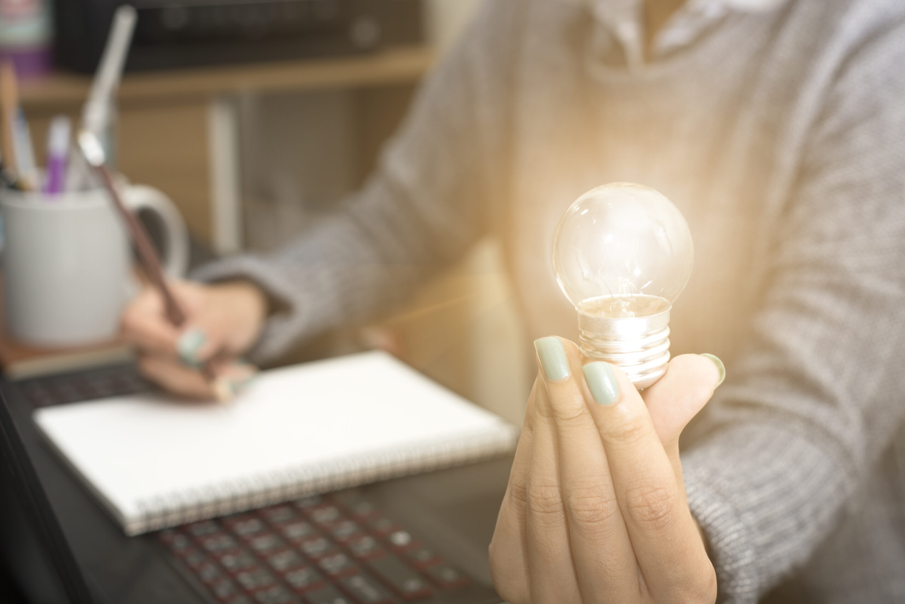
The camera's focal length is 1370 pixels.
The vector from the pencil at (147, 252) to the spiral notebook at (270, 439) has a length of 13.4cm.
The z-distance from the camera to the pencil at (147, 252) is 73.3cm.
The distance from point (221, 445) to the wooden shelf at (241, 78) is 74.3cm.
